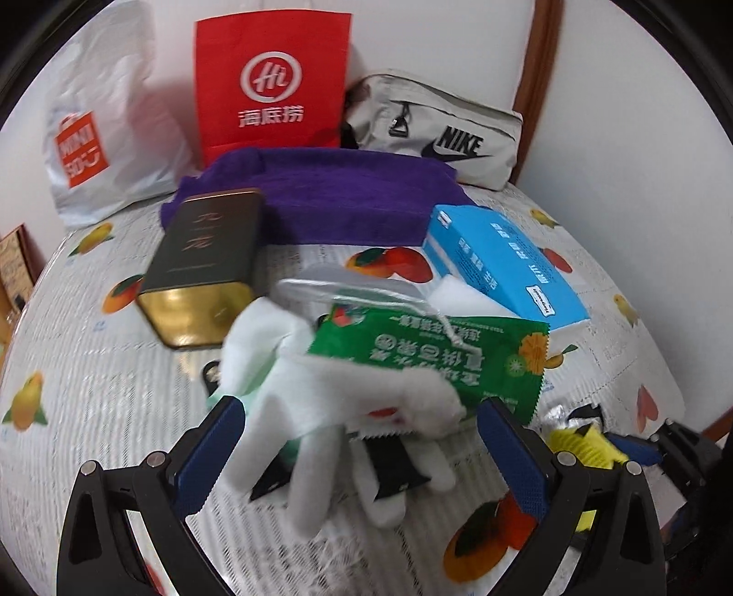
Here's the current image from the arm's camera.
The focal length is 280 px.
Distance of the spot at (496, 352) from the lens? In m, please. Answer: 0.121 meters.
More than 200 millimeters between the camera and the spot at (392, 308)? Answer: No.
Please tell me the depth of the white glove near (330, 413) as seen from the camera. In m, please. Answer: 0.123 meters.
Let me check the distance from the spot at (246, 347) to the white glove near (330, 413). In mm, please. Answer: 58 millimeters.
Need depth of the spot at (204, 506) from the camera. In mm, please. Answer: 112 millimeters.
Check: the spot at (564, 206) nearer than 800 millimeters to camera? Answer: Yes.
